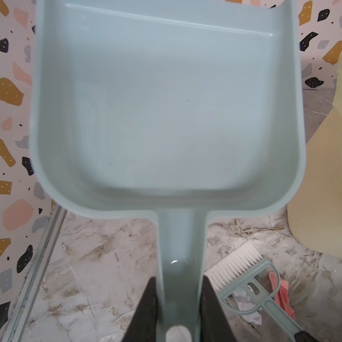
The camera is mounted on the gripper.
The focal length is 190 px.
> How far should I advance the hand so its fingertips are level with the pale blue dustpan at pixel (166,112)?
2.0 inches
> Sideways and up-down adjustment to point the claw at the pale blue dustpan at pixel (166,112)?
0.2 inches left / 2.8 inches up
